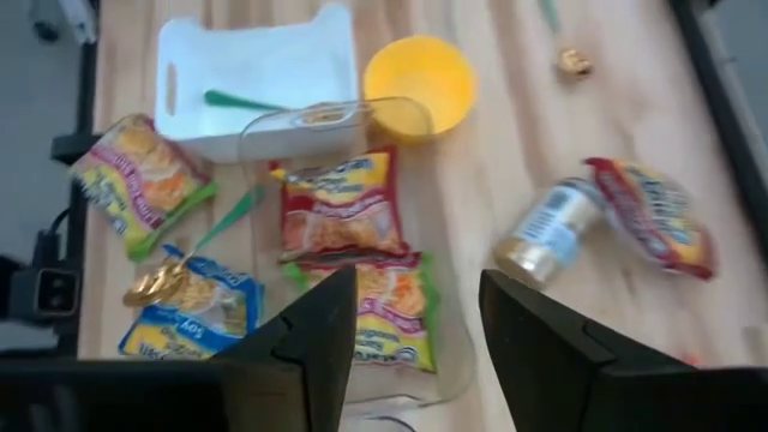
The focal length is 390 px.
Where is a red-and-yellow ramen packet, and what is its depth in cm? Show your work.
Location: (340, 208)
Opposite edges: (282, 205), (396, 200)
Size in the image = √((396 − 282)² + (205 − 200)²) = 114 px
Real size ≈ 11.2 cm
Distance = focal length × real size ÷ size in the image = 390 × 11.2 ÷ 114 = 38.3 cm
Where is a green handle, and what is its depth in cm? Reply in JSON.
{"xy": [217, 97], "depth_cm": 45.7}
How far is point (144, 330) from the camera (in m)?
0.38
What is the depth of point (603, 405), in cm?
5.6
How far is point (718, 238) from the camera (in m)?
0.42
